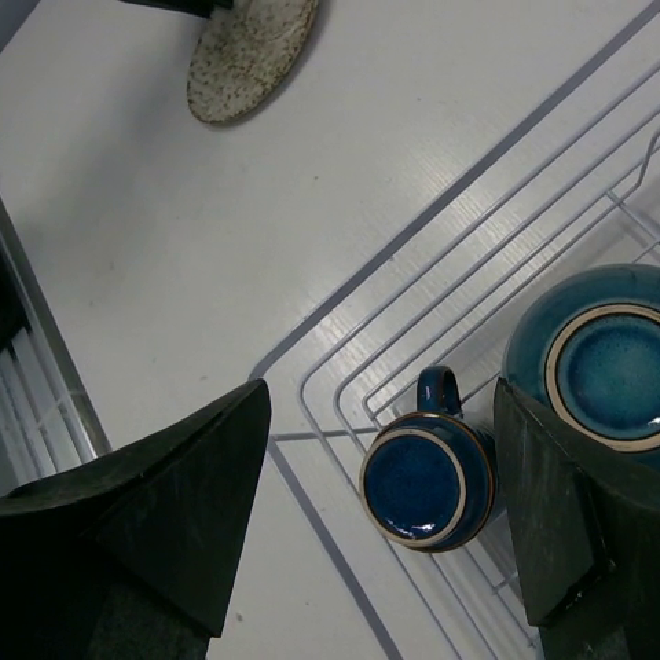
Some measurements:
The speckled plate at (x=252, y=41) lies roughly 43.8 cm from the fingertips.
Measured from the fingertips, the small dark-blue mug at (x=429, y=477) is 9.8 cm away.
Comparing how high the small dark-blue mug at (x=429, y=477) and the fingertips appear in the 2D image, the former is lower.
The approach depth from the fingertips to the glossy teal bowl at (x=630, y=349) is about 5.3 cm.
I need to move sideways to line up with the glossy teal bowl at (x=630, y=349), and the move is 9.9 cm right.
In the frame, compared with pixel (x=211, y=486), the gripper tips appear higher.
